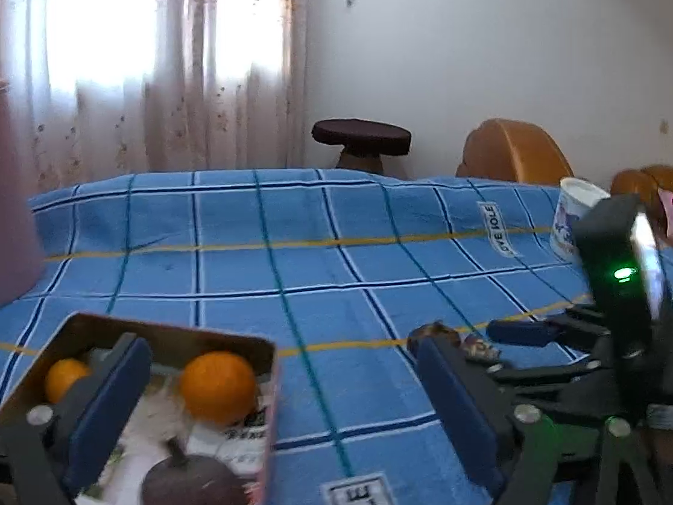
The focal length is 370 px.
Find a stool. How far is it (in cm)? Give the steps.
Position in the image: (364, 139)
Opposite edges: (313, 138), (408, 152)
Apparent size = √((408 - 313)² + (152 - 138)²) = 96 px
Actual size ≈ 56.6 cm
Distance from the camera = focal length · actual size / apparent size = 370 · 56.6 / 96 = 218.1 cm
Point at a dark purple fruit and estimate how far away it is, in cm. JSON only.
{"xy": [193, 499], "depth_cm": 12.2}
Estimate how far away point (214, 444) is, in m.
0.19
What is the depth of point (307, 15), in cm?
228.8
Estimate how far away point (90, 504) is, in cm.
14.2
